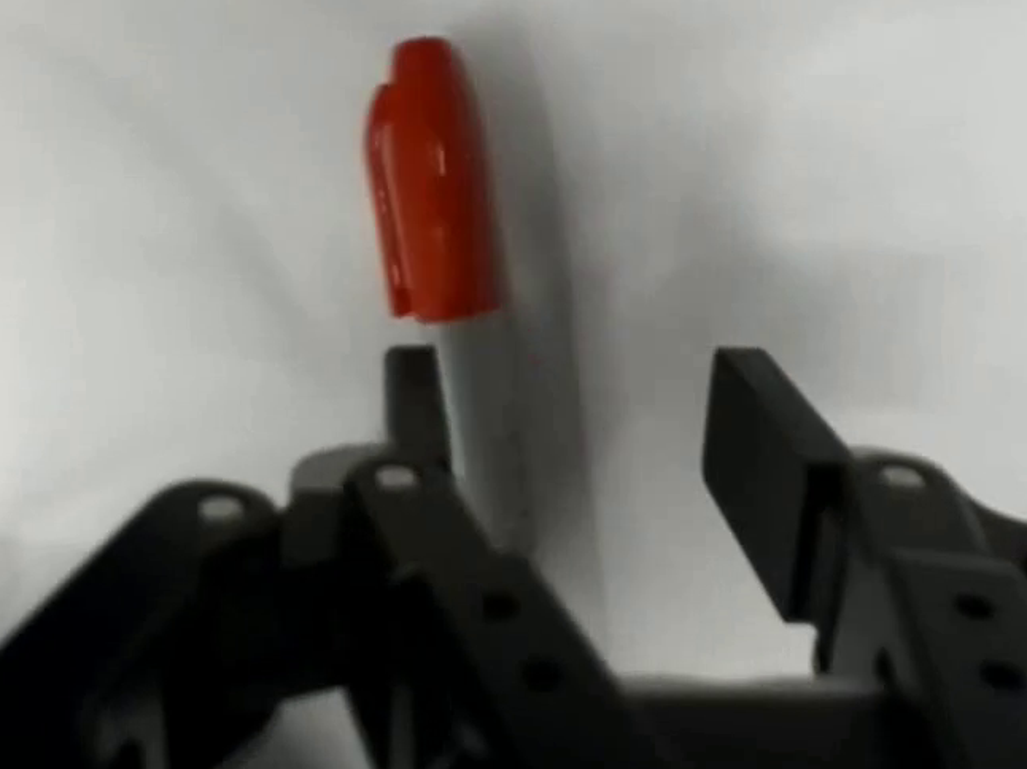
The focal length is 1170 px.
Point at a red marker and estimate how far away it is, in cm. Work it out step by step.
Position in the image: (423, 137)
Edges: (392, 306), (502, 289)
Apparent span = √((502 - 392)² + (306 - 289)²) = 111 px
True span ≈ 2.0 cm
Depth = focal length × true span / apparent span = 1170 × 2.0 / 111 = 21.1 cm
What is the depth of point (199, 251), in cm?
23.1
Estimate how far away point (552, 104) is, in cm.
21.3
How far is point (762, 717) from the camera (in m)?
0.09
